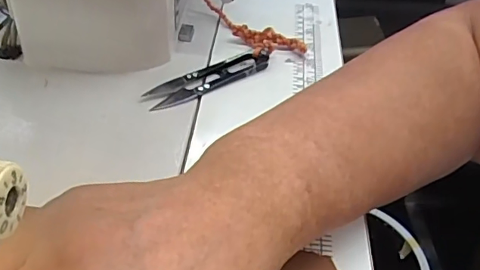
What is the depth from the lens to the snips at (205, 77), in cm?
36.9
